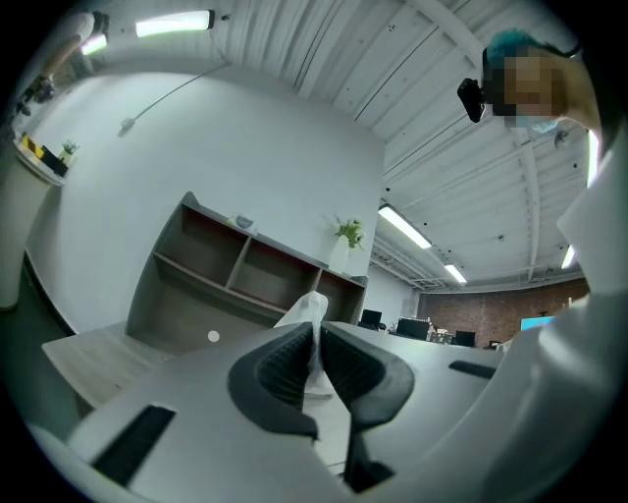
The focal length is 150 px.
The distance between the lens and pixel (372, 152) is 1156 mm.
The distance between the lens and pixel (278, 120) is 819 mm.
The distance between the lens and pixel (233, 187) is 637 mm.
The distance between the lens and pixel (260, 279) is 619 mm.
